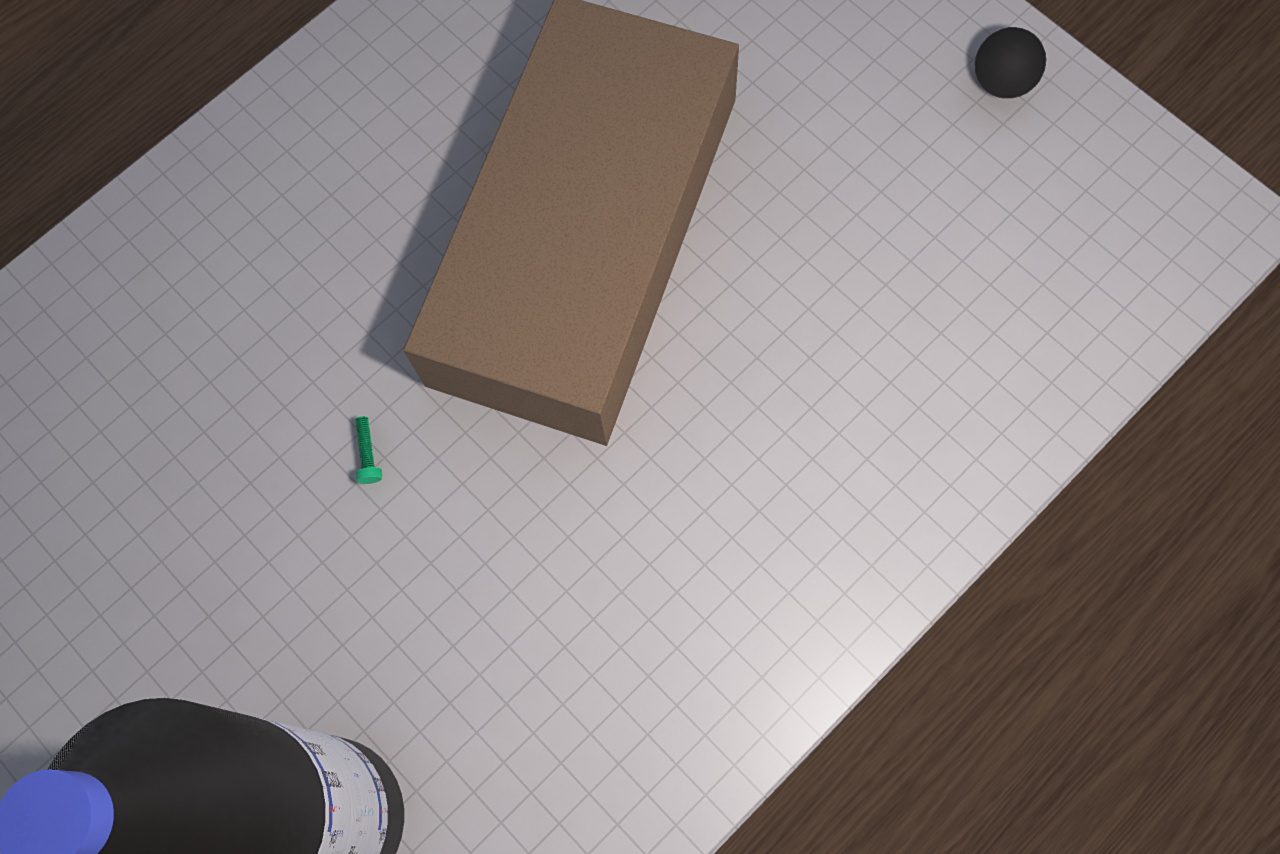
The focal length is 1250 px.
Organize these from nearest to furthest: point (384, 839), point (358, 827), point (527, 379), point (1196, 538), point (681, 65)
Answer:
point (358, 827)
point (384, 839)
point (527, 379)
point (681, 65)
point (1196, 538)

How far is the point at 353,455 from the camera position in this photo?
29.19 inches

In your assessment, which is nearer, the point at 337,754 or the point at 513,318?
the point at 337,754

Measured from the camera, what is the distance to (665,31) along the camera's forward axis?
2.452 ft

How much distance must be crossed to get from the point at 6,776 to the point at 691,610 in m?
0.39

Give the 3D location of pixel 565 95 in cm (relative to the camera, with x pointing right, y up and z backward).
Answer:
(-4.4, 19.5, -73.7)

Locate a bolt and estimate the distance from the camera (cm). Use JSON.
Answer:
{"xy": [366, 454], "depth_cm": 73.0}

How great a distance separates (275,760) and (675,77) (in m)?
0.45

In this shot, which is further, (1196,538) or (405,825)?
(1196,538)

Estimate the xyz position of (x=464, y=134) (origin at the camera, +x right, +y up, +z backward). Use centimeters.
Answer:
(-11.2, 18.7, -80.3)

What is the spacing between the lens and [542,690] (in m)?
0.70

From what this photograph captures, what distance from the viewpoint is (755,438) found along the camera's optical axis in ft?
2.41

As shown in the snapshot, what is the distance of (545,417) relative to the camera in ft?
2.37

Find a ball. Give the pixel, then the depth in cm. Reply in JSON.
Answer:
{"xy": [1010, 62], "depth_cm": 76.0}

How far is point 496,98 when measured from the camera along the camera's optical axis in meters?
0.81

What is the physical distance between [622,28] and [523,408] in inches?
9.30

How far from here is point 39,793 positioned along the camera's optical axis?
15.18 inches

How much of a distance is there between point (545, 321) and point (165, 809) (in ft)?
1.14

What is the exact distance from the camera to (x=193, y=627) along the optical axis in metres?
0.71
